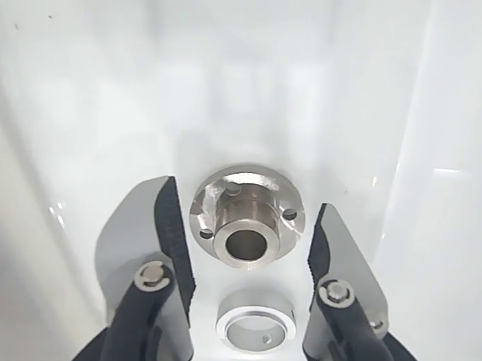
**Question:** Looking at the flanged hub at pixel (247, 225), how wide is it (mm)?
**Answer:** It measures about 53mm.

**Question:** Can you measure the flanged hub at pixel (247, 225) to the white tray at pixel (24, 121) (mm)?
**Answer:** About 111mm, straight-line.

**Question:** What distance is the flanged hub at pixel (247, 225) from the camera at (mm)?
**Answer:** I'd say 139mm.

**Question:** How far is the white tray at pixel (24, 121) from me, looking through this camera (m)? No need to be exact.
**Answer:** Roughly 0.14m from the viewpoint.

